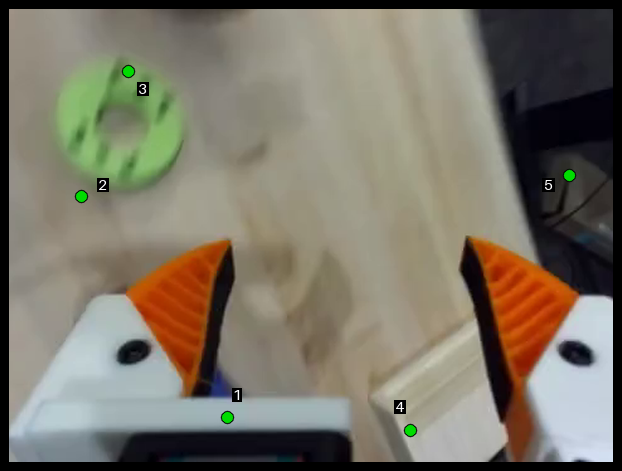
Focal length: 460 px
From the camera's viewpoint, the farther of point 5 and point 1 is point 5.
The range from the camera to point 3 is 358 mm.
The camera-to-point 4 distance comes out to 437 mm.
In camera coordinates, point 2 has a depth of 373 mm.
